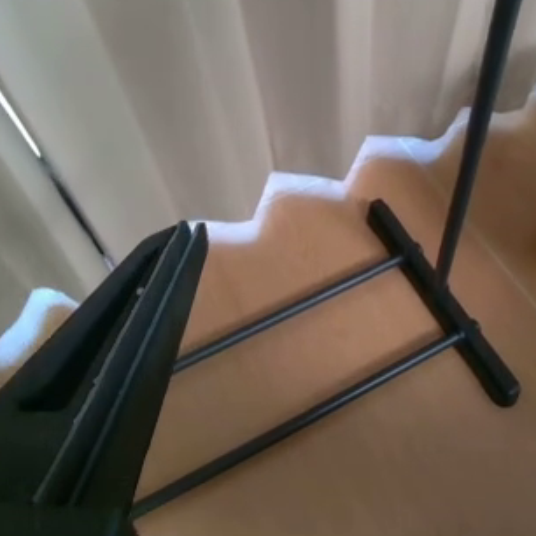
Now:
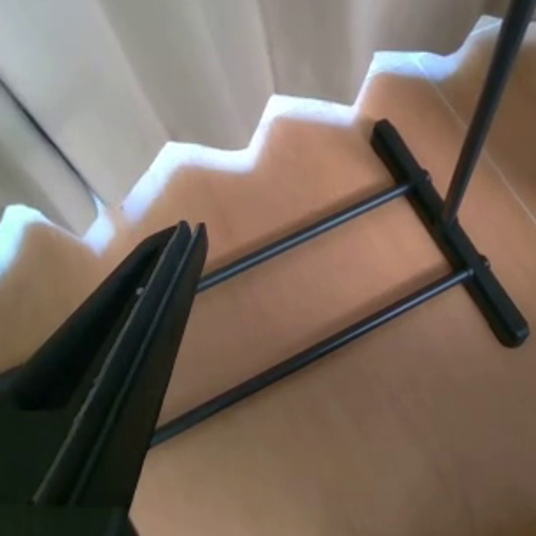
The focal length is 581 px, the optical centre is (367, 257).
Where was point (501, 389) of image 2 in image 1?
[496, 447]
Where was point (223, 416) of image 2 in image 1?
[225, 477]
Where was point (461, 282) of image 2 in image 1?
[453, 345]
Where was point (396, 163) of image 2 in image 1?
[390, 238]
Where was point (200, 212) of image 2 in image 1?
[209, 282]
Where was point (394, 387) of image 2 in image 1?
[392, 447]
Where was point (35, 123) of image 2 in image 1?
[65, 200]
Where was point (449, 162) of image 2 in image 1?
[437, 232]
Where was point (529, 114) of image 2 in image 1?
[512, 193]
